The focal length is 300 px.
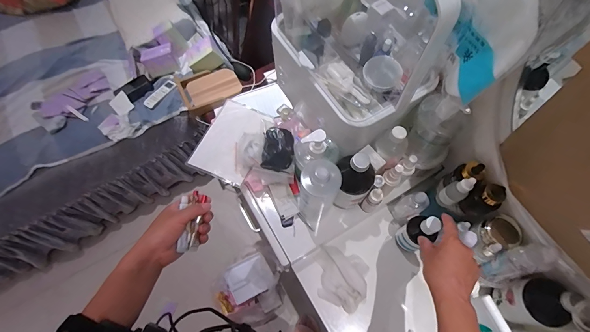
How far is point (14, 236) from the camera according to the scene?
3.666ft

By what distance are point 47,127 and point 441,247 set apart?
1.295m

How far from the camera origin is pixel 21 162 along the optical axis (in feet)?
3.422

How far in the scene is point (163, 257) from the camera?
1.378ft

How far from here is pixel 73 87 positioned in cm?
114.2

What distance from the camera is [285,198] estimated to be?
61.5 cm

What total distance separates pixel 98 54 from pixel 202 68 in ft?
1.571

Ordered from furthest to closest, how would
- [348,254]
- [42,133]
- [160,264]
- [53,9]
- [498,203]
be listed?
[53,9], [42,133], [348,254], [498,203], [160,264]

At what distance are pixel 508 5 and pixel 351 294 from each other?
51.5 centimetres

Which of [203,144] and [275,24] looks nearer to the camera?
[275,24]

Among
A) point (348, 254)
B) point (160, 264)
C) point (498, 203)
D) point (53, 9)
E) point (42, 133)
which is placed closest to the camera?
point (160, 264)

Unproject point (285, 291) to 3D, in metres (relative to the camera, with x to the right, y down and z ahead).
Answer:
(-0.042, 0.541, 1.280)

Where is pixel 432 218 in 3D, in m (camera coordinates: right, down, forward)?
(0.239, 0.091, 0.517)

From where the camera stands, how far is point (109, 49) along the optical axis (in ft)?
4.034

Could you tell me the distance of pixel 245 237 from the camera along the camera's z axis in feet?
4.464

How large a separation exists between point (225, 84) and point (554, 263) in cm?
101.1

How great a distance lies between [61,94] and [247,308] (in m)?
1.081

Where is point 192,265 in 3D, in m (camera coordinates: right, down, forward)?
(-0.437, 0.425, 1.266)

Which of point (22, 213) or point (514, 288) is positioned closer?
point (514, 288)

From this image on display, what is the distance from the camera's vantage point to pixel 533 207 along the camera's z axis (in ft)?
1.464

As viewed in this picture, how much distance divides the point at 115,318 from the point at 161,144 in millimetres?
917

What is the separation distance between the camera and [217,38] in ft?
3.618

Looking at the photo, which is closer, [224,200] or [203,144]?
[203,144]
